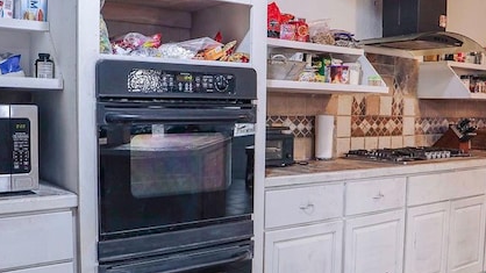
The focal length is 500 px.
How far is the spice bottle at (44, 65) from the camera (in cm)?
187.5
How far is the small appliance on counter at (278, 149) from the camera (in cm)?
259.8
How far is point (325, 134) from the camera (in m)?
2.990
